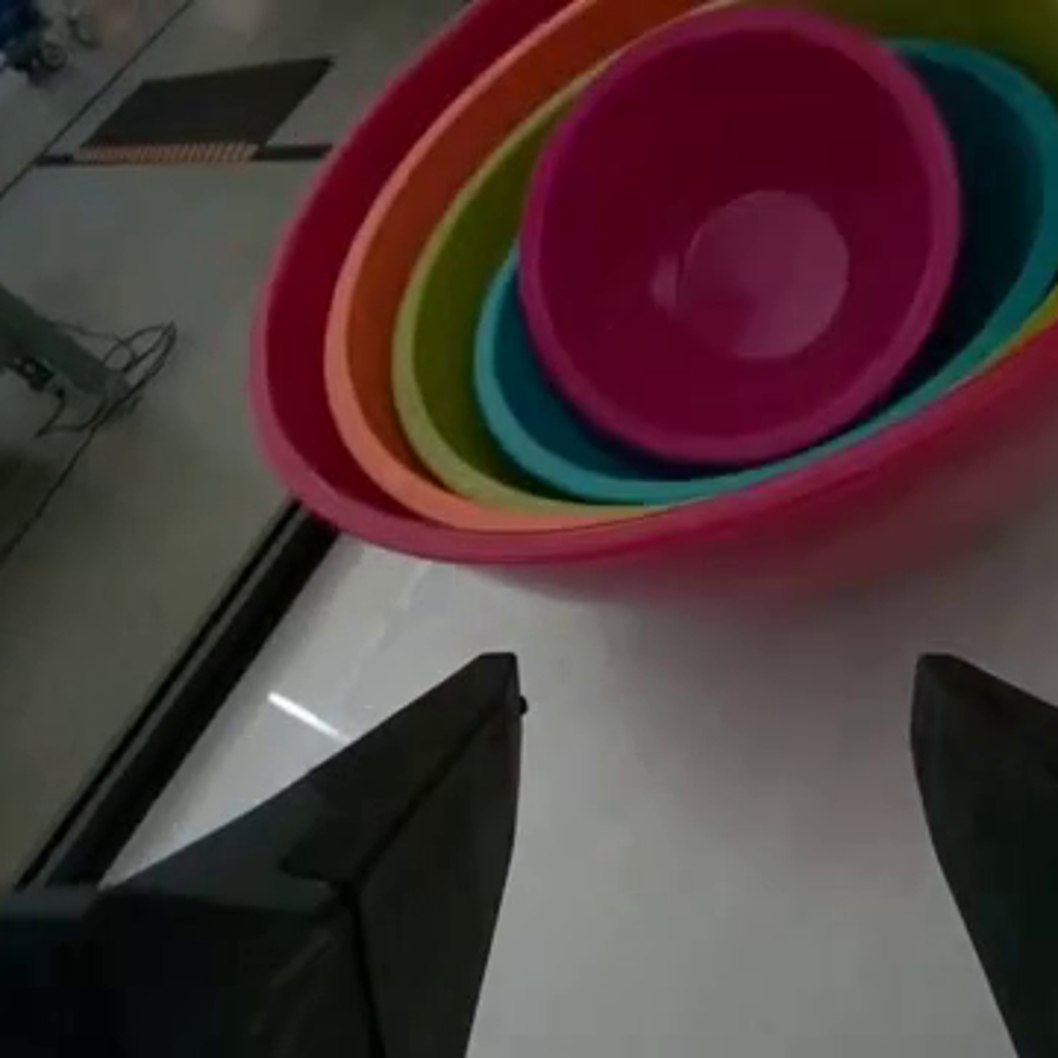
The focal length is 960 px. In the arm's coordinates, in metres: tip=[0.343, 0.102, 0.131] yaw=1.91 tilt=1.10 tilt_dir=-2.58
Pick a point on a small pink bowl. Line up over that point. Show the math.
Small pink bowl: at (739, 233)
Where the gripper would land: (951, 993)
Offset right in the picture ≈ -0.007 m
Offset up in the picture ≈ 0.178 m
Picture right, in the arm's axes = (cos(yaw), sin(yaw)) = (cos(1.91), sin(1.91)) = (-0.333, 0.943)
Picture up, in the arm's axes = (-sin(yaw), cos(yaw)) = (-0.943, -0.333)
Move = offset right * picture right + offset up * picture up = -0.007 * (-0.333, 0.943) + 0.178 * (-0.943, -0.333) = (-0.166, -0.066) m
Target = tip + move = (0.343, 0.102) + (-0.166, -0.066) = (0.177, 0.036) m
Length of the move = sqrt((-0.166)^2 + (-0.066)^2) = 0.179 m
Already lined up (within 0.02 m)? 0.179 >= 0.02, so no
